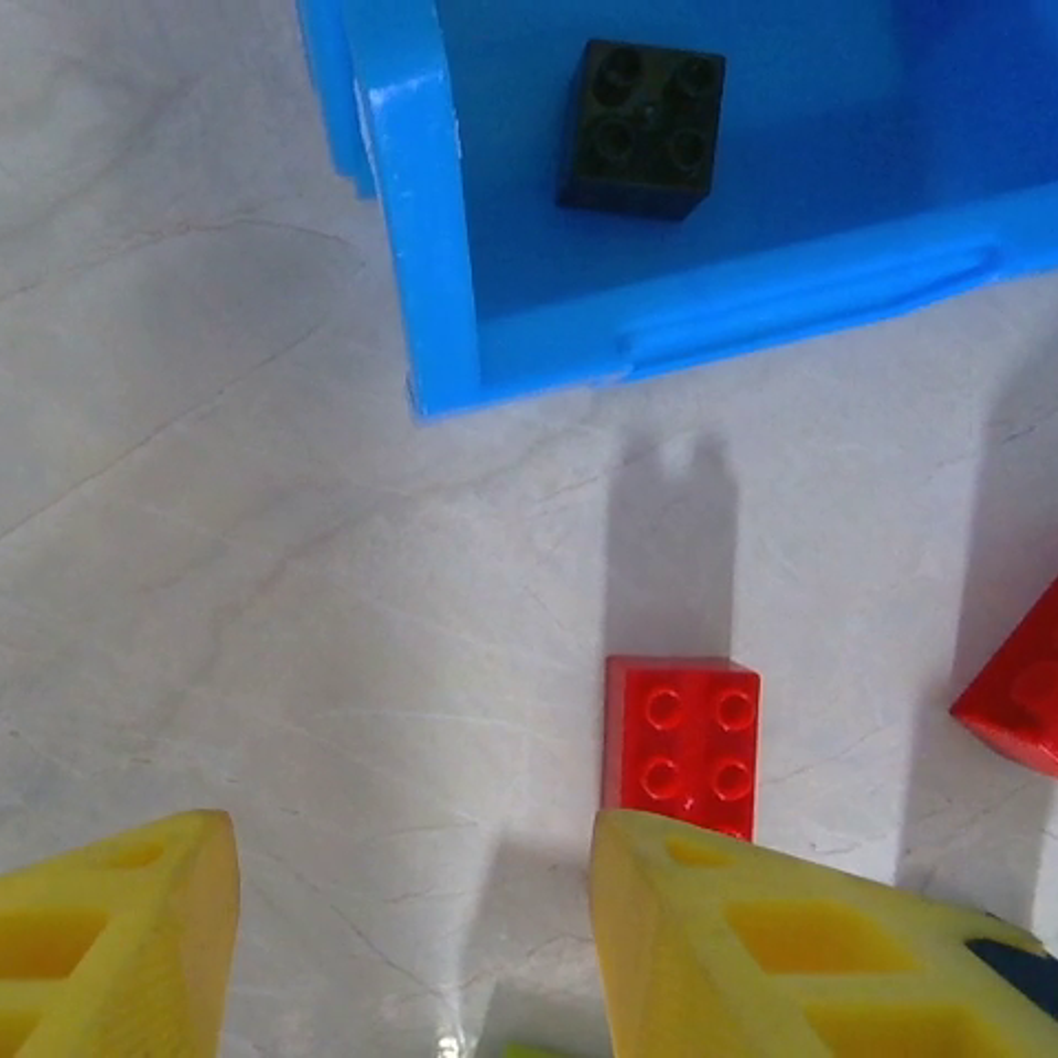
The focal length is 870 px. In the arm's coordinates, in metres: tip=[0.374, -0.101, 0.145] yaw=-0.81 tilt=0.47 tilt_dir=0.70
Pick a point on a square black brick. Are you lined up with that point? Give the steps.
Square black brick: pixel (642, 148)
Where the gripper would land: (394, 682)
Gap right in the picture ≈ 0.056 m
Gap up in the picture ≈ 0.123 m
Picture right, in the arm's axes = (cos(yaw), sin(yaw)) = (cos(-0.81), sin(-0.81)) = (0.689, -0.724)
Picture up, in the arm's axes = (-sin(yaw), cos(yaw)) = (0.724, 0.689)
Move = gap right × picture right + gap up × picture up = 0.056 × (0.689, -0.724) + 0.123 × (0.724, 0.689) = (0.128, 0.044) m
Goal = tip + move = (0.374, -0.101) + (0.128, 0.044) = (0.502, -0.057) m
Distance to move = √(0.128² + 0.044²) = 0.135 m
Lined up (within 0.02 m)? 0.135 ≥ 0.02, so no
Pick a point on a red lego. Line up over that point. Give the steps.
Red lego: pixel (679, 715)
Where the gripper would land: (394, 682)
Gap right in the picture ≈ 0.064 m
Gap up in the picture ≈ -0.004 m
Picture right, in the arm's axes = (cos(yaw), sin(yaw)) = (cos(-0.81), sin(-0.81)) = (0.689, -0.724)
Picture up, in the arm's axes = (-sin(yaw), cos(yaw)) = (0.724, 0.689)
Move = gap right × picture right + gap up × picture up = 0.064 × (0.689, -0.724) + (-0.004) × (0.724, 0.689) = (0.041, -0.049) m
Goal = tip + move = (0.374, -0.101) + (0.041, -0.049) = (0.415, -0.150) m
Distance to move = √(0.041² + (-0.049)²) = 0.064 m
Already lined up (within 0.02 m)? 0.064 ≥ 0.02, so no
